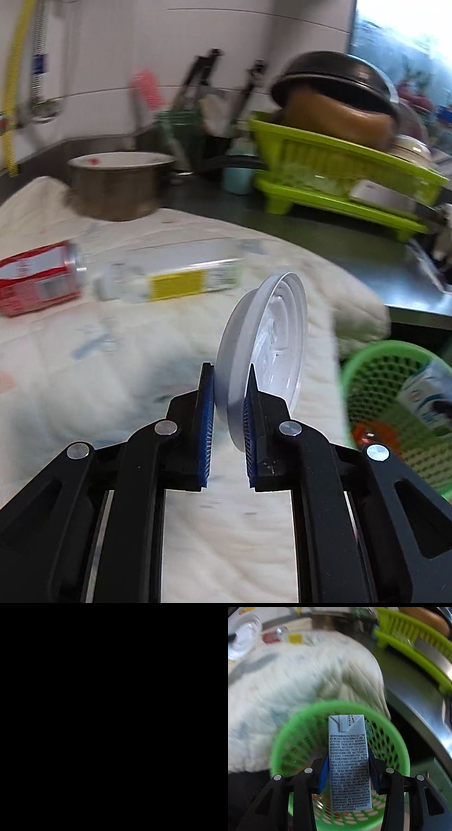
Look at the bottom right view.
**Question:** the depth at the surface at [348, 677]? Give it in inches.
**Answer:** about 9.3 inches

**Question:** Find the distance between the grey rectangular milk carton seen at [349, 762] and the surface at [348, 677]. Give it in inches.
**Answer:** about 7.8 inches

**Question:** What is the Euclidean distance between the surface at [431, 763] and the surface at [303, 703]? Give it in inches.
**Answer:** about 13.6 inches

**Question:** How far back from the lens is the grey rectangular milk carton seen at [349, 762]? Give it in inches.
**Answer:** about 3.8 inches

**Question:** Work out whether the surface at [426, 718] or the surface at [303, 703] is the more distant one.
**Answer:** the surface at [303, 703]

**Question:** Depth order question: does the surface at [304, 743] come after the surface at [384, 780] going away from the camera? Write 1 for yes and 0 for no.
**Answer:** 1

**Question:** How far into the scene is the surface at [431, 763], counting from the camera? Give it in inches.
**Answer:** about 6.8 inches

